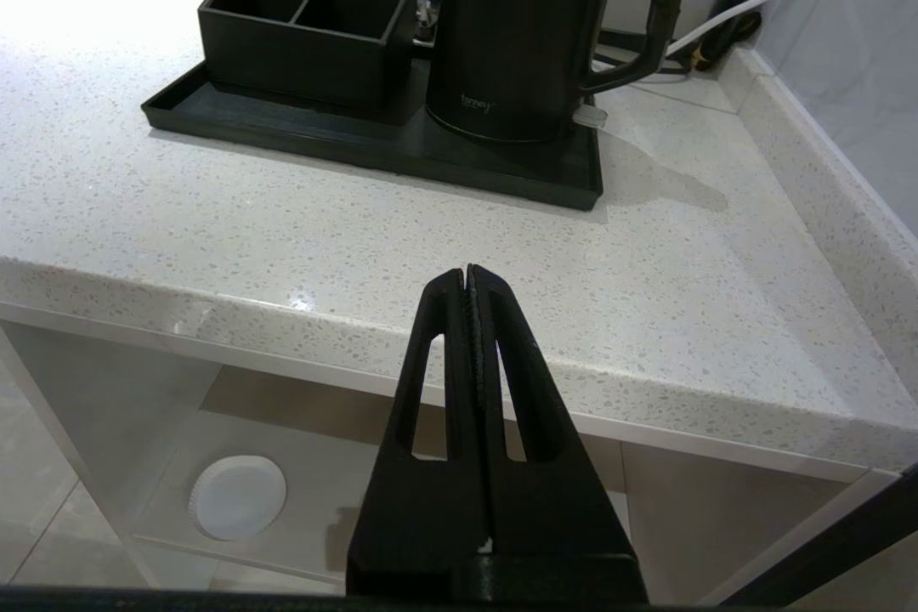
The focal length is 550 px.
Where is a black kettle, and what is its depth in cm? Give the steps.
Location: (515, 75)
Opposite edges: (430, 71), (654, 71)
Apparent size = 654 − 430 = 224 px
Physical size ≈ 17.9 cm
Distance from the camera = focal length × physical size / apparent size = 550 × 17.9 / 224 = 44.0 cm
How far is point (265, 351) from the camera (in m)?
0.314
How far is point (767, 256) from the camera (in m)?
0.390
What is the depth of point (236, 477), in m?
0.650
